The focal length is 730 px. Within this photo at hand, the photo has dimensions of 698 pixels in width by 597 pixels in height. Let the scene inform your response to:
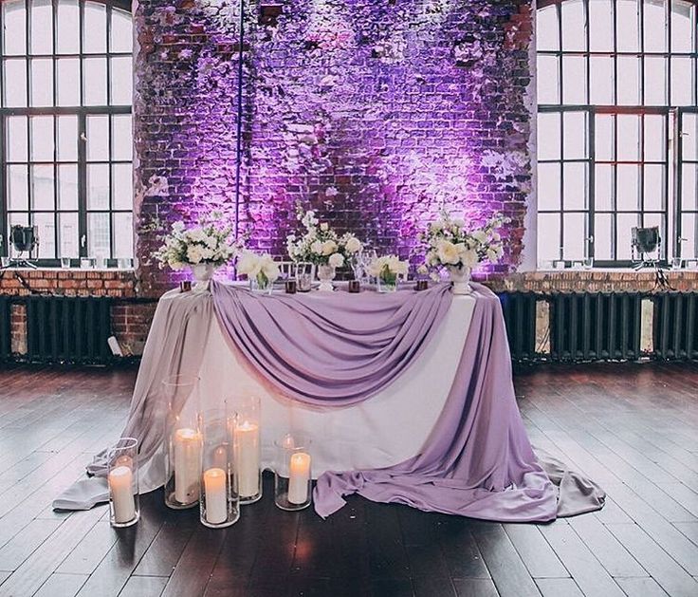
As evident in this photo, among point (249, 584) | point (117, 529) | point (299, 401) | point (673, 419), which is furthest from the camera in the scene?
point (673, 419)

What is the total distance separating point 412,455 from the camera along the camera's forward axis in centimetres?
372

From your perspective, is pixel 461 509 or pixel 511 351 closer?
pixel 461 509

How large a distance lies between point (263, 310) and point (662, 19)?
225 inches

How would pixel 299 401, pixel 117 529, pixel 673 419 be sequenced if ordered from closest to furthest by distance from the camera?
1. pixel 117 529
2. pixel 299 401
3. pixel 673 419

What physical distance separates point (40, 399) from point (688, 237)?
20.1 feet

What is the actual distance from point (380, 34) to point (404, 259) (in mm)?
1991

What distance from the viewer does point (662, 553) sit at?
112 inches

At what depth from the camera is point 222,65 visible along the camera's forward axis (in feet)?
21.3

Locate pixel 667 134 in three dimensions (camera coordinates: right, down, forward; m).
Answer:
(3.14, -1.62, 7.22)

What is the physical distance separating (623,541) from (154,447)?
2.25 metres

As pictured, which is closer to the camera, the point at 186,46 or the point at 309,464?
the point at 309,464

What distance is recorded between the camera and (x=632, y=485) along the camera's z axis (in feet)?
11.9

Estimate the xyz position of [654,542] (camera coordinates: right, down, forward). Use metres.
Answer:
(1.24, 0.99, 2.96)

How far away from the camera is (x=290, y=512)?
328 cm

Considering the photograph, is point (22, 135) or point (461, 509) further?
point (22, 135)

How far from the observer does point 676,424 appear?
4.70m

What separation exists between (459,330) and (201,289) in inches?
53.6

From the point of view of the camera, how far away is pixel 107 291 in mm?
6766

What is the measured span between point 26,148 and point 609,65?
5.84m

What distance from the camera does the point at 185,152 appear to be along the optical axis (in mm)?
6559

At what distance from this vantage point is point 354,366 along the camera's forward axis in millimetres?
3713

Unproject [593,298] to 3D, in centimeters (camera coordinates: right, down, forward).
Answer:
(223, 0, 670)
